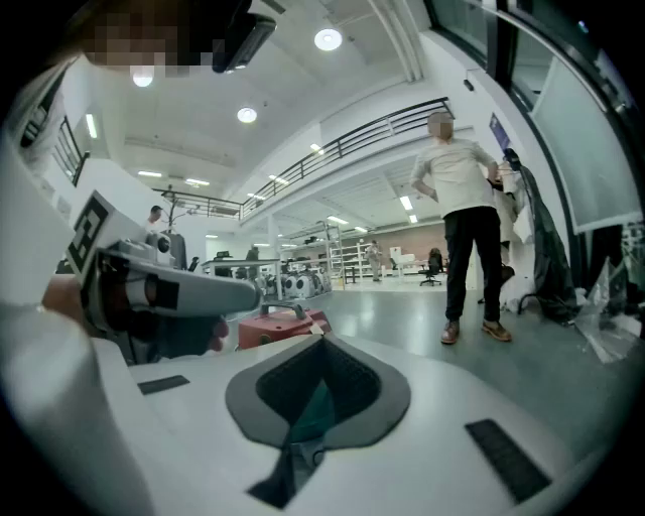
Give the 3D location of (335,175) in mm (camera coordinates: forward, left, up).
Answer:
(2847, -230, 1669)

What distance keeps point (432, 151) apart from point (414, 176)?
0.788ft

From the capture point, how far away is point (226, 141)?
2706 mm

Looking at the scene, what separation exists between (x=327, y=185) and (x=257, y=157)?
6.922 feet

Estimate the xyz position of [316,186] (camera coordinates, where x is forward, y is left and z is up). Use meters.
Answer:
(3.118, 0.145, 1.553)

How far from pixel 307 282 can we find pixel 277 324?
7.422 ft

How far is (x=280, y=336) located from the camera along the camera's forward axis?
0.296 meters

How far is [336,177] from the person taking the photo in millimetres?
2834

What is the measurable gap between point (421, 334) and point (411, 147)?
2743 millimetres

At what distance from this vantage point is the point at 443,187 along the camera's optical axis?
821 mm

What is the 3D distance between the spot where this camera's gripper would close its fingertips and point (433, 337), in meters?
1.273

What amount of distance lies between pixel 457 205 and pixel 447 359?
0.931 m

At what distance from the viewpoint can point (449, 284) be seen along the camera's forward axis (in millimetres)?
869

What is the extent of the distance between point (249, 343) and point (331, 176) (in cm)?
320.8

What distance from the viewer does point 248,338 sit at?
0.318 m

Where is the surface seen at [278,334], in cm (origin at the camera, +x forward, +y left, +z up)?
(29.7, 9.5, -15.9)

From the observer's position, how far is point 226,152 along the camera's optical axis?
2.979m

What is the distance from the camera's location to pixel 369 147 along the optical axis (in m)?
2.297

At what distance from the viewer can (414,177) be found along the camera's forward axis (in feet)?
3.364
